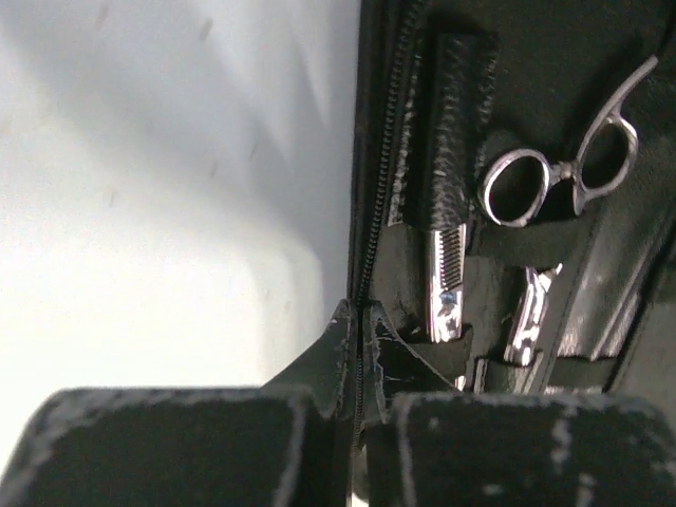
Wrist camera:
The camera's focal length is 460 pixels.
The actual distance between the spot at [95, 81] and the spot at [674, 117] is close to 0.178 m.
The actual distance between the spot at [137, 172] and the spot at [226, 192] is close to 0.025 m.
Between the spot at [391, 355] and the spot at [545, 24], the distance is 0.105 m.
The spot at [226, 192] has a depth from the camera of 0.141 m.
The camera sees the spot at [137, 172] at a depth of 0.135 m.
